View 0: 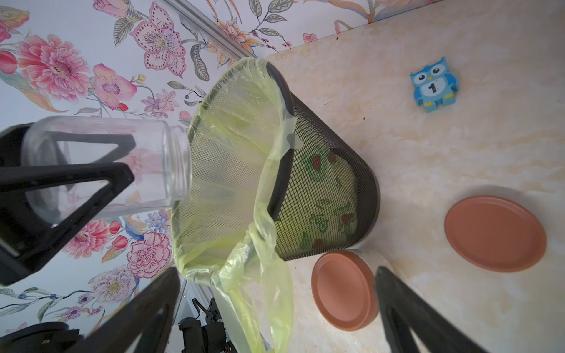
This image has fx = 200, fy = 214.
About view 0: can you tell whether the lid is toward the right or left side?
right
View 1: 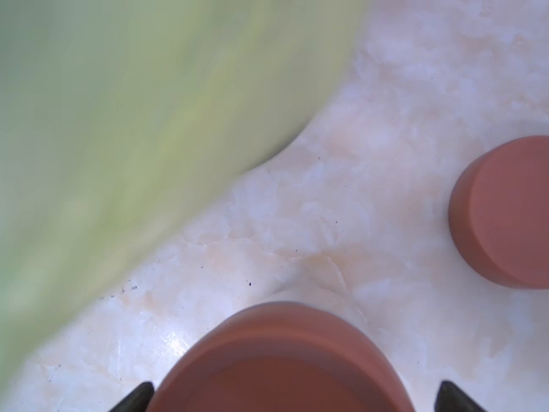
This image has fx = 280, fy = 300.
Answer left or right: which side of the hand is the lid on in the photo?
right
